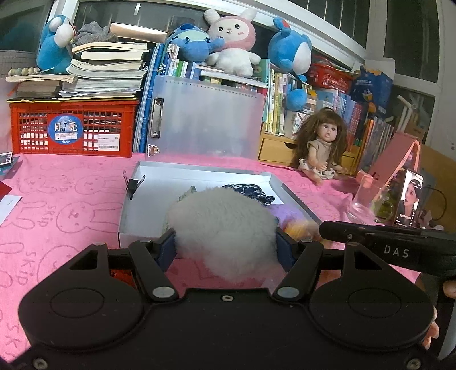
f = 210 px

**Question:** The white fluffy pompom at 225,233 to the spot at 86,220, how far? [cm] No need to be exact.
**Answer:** 23 cm.

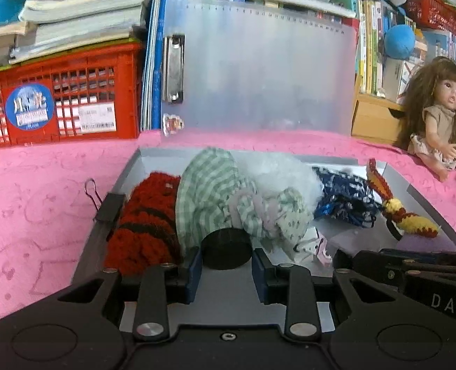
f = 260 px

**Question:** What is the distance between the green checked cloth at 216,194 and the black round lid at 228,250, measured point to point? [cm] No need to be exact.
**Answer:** 5 cm.

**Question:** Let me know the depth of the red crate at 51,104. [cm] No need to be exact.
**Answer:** 32 cm.

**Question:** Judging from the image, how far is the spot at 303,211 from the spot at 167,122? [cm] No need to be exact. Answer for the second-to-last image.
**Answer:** 38 cm.

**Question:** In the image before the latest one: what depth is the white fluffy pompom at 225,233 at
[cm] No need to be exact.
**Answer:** 13 cm.

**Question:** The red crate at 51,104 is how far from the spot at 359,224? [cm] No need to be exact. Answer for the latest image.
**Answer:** 44 cm.

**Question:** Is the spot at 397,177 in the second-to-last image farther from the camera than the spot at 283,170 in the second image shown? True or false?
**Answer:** True.

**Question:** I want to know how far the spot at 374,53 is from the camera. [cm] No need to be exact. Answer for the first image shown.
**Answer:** 75 cm.

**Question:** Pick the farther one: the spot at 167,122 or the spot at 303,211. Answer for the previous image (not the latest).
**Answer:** The spot at 167,122.

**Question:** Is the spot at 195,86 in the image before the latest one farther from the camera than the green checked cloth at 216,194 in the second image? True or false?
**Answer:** True.

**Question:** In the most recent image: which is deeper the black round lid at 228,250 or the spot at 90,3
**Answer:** The spot at 90,3.

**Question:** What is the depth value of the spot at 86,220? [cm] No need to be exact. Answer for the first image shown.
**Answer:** 25 cm.

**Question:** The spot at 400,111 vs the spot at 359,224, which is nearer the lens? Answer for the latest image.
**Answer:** The spot at 359,224.

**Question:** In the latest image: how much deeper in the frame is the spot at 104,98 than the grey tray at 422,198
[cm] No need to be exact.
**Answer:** 11 cm.

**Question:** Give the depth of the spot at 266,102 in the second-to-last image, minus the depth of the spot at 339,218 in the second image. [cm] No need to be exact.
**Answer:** 47 cm.

